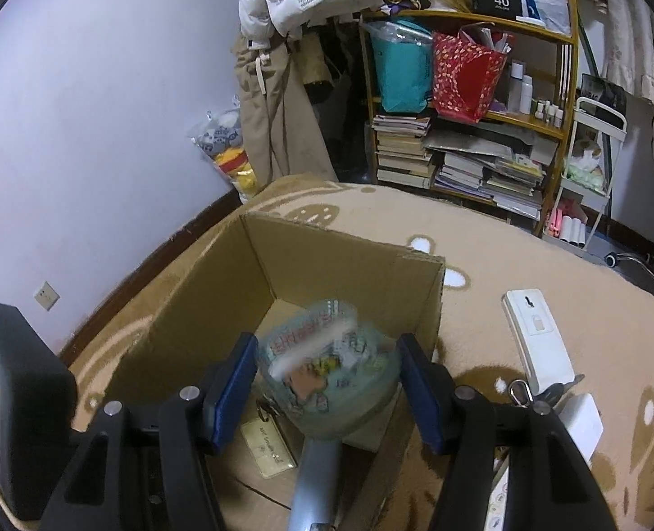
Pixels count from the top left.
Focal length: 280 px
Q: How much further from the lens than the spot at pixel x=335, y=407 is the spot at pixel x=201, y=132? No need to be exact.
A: 79 cm
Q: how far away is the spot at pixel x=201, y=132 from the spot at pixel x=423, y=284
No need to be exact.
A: 103 cm
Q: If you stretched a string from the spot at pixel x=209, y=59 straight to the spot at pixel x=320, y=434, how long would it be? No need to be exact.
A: 124 cm
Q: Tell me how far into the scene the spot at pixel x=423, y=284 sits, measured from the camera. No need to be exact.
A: 16 cm
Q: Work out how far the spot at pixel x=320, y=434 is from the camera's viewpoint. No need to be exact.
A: 10 cm
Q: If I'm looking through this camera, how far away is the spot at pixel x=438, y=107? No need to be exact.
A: 66 cm
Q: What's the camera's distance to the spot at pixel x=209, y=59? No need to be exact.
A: 81 cm
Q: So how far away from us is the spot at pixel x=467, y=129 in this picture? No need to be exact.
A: 79 cm
